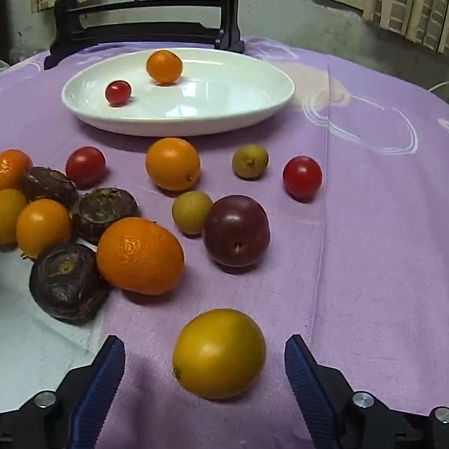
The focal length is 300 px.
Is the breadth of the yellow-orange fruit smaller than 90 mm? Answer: Yes.
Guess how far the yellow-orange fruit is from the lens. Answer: Around 111 mm.
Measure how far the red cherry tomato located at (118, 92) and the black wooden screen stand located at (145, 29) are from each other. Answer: Around 277 mm.
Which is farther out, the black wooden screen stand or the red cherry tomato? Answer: The black wooden screen stand.
